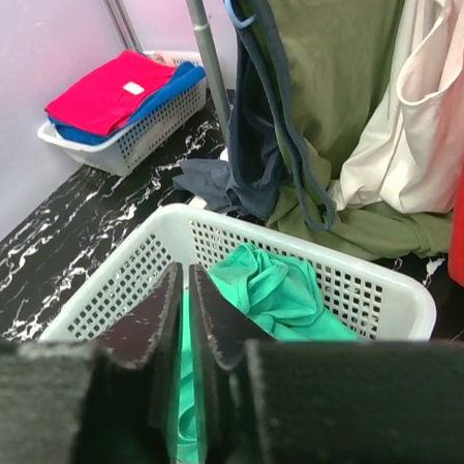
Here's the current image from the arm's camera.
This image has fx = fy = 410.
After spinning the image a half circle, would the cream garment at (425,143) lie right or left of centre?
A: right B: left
B
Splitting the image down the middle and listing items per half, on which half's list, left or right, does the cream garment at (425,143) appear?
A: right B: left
A
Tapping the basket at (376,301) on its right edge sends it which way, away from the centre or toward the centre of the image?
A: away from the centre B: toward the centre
B
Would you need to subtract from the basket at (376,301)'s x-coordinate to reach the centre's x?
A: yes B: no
A
